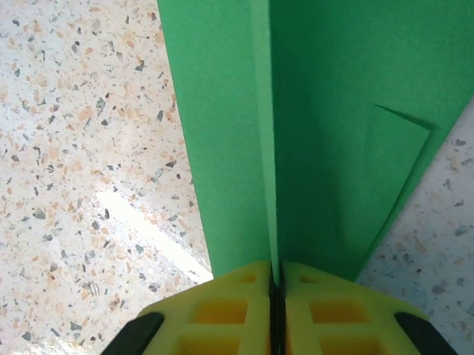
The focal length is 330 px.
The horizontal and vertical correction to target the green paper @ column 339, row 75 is 1.6 centimetres to the right and 5.2 centimetres up.
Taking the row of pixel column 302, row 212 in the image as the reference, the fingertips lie below it.
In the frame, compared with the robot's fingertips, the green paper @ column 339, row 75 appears higher.
